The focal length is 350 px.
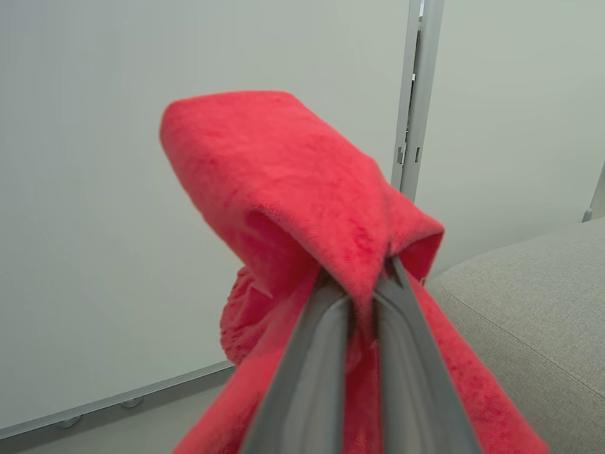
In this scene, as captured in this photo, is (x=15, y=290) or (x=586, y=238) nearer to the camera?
(x=15, y=290)

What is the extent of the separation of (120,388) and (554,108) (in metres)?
1.26

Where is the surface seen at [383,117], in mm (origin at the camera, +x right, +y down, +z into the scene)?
(166, -226, 685)

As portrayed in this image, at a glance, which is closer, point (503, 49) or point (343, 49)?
point (343, 49)

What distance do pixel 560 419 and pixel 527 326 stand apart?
0.369 feet

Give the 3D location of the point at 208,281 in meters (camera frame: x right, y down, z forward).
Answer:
(-0.166, 0.098, 0.655)

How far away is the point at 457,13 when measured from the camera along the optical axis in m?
0.67

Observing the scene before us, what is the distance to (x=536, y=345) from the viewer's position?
399mm

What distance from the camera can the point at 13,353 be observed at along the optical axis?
1.848 feet

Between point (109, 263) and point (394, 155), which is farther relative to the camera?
point (394, 155)

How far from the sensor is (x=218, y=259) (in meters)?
0.65

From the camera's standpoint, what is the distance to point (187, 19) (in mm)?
489

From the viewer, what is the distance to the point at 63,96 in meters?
0.47

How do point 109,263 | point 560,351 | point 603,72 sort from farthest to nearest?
point 603,72 → point 109,263 → point 560,351

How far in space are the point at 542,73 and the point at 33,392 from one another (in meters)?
1.29

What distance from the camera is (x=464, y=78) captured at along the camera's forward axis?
73.3cm

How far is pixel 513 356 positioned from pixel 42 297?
2.188 feet

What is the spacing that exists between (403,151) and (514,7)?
0.43 metres

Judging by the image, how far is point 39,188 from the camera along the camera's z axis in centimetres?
49.8

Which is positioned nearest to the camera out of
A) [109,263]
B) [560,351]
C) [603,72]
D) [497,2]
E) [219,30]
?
[560,351]

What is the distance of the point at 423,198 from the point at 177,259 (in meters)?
0.55

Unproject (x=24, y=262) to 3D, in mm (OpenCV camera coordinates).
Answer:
(-387, 50, 525)

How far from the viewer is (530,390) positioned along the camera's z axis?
381 millimetres
